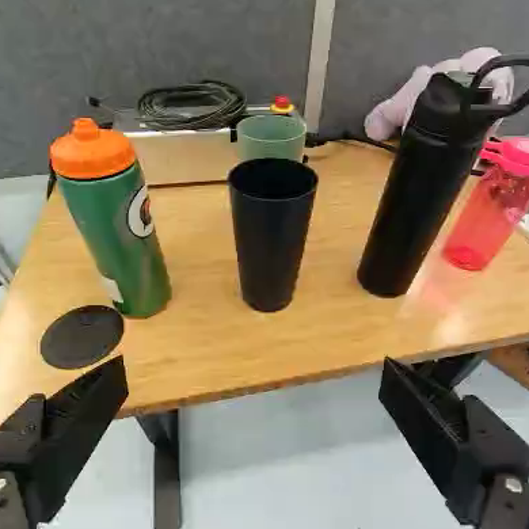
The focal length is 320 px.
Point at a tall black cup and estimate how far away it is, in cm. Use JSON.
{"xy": [271, 231], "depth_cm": 31.7}
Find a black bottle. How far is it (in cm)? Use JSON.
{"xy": [419, 183], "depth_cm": 32.1}
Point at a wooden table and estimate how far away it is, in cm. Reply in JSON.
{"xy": [202, 360], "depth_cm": 37.0}
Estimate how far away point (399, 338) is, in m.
0.40
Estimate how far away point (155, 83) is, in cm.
68.8
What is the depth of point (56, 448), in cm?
11.8
